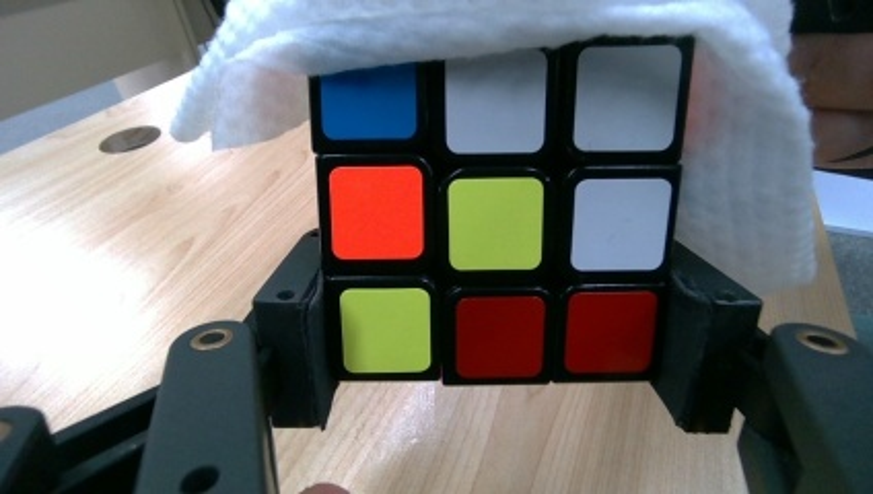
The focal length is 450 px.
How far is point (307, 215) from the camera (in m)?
0.29
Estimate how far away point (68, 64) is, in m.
1.35
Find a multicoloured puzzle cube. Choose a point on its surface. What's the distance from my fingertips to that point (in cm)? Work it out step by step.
Where the fingertips would meet: pixel (475, 254), depth: about 11.2 cm
Multicoloured puzzle cube: pixel (495, 210), depth: about 7.7 cm
Ahead = object depth - fingertip depth = 7.7 - 11.2 = -3.5 cm
Right of the fingertips: about 0.0 cm
Down from the fingertips: about -0.8 cm
Straight-line distance = sqrt(ahead^2 + right^2 + down^2) = sqrt((-3.5)^2 + 0.0^2 + (-0.8)^2) = 3.6 cm
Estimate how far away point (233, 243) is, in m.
0.27
